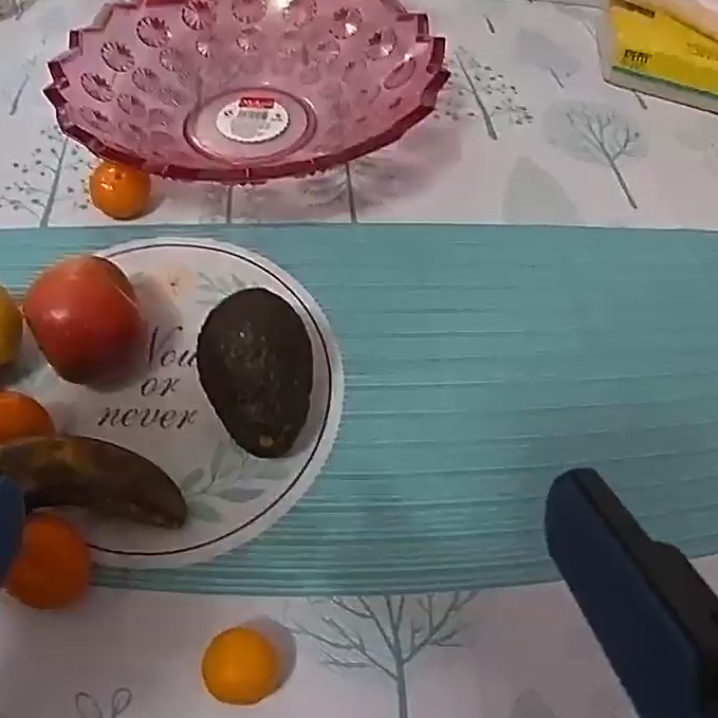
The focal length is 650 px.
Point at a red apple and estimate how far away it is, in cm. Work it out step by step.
Position in the image: (79, 306)
Endpoints: (56, 262), (115, 372)
Size in pixels = √((115 − 56)² + (372 − 262)²) = 125 px
Actual size ≈ 6.5 cm
Depth = focal length × actual size ÷ size in pixels = 650 × 6.5 ÷ 125 = 33.8 cm
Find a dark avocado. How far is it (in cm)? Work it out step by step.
Position in the image: (256, 344)
Endpoints: (254, 288), (254, 454)
Size in pixels = 454 − 288 = 166 px
Actual size ≈ 8.0 cm
Depth = focal length × actual size ÷ size in pixels = 650 × 8.0 ÷ 166 = 31.3 cm
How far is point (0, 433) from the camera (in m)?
0.284
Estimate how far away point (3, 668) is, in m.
0.247
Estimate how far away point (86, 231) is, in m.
0.416
